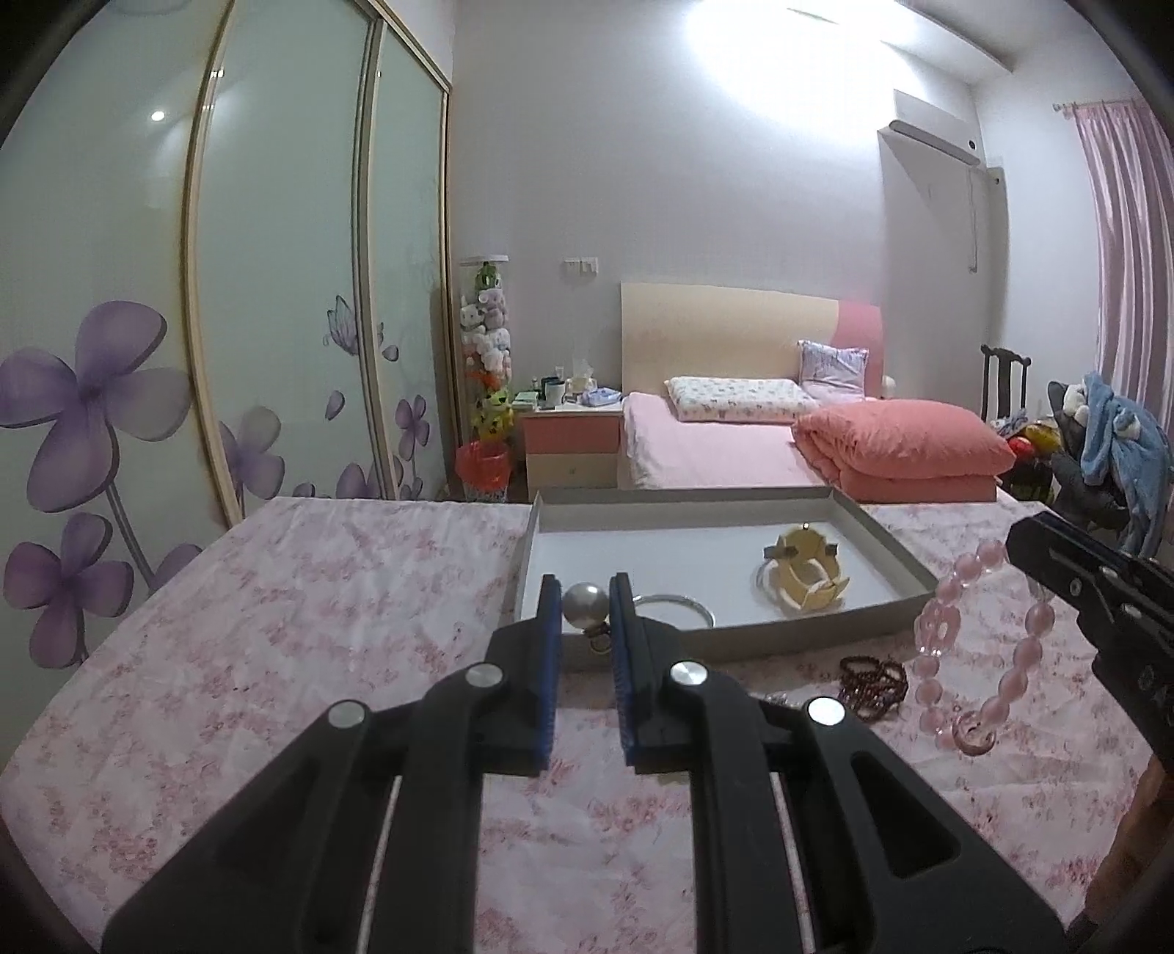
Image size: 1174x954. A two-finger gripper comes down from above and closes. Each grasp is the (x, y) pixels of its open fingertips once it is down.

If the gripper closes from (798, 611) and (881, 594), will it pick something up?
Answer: No

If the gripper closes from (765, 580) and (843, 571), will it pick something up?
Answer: Yes

